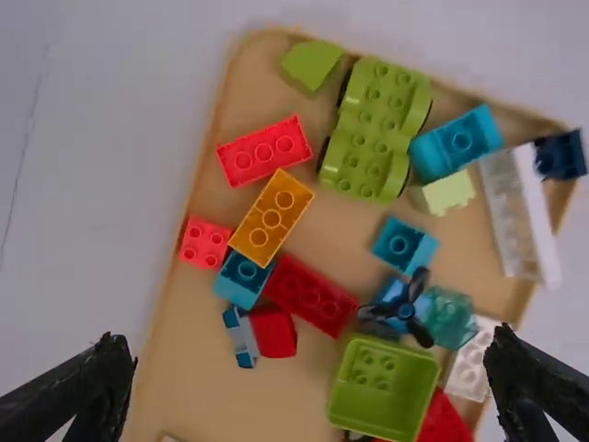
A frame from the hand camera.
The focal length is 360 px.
Prompt: Please report the distance between the lens and the surface at <531, 341>.
Response: 0.29 m.

Prompt: Please report the distance between the lens and the surface at <152, 343>.
Response: 0.29 m.

Prompt: Please report the distance between the lens and the surface at <250, 188>.
Response: 0.27 m.

